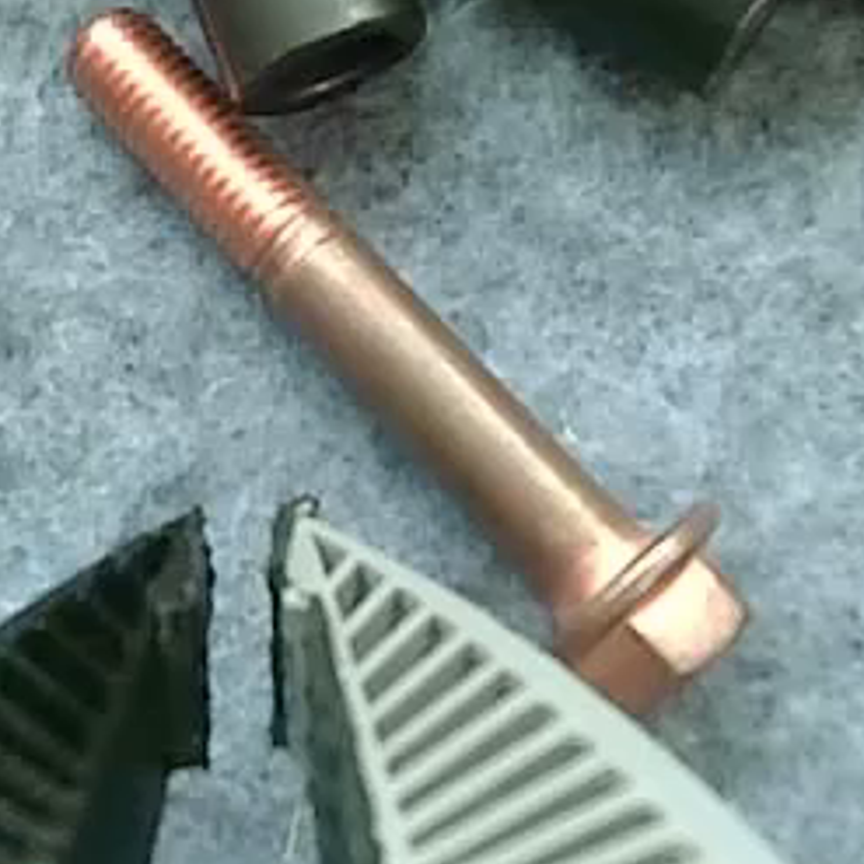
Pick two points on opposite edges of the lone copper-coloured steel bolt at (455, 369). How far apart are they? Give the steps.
Physical size: about 7.2 cm
Opposite edges: (155, 21), (707, 662)
Size in the image = sqrt((707 - 155)^2 + (662 - 21)^2) = 846 px
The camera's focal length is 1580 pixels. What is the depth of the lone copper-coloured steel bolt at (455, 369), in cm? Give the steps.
Depth = focal length * physical size / size in the image = 1580 * 7.2 / 846 = 13.4 cm
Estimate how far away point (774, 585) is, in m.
0.13
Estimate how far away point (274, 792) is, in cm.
13.6
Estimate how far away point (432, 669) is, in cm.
10.9
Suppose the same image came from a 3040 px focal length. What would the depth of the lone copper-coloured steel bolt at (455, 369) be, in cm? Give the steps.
Depth = focal length * physical size / size in the image = 3040 * 7.2 / 846 = 25.9 cm
